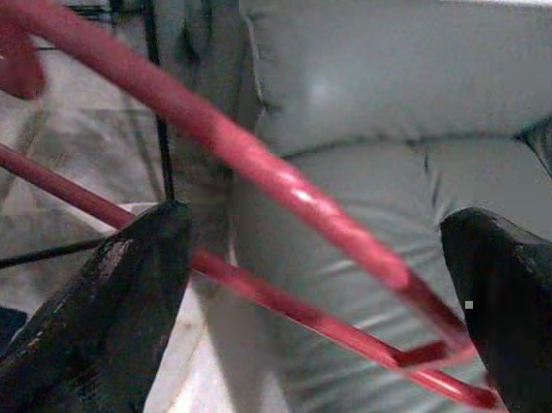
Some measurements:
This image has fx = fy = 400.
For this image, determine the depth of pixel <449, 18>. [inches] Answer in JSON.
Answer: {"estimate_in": 19.3}
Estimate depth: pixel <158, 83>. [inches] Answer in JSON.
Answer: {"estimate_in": 2.7}
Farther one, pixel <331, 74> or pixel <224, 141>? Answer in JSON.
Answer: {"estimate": "pixel <331, 74>"}
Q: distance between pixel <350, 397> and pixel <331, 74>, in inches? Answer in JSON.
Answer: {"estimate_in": 13.2}
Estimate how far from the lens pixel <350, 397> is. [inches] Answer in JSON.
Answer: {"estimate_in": 14.9}
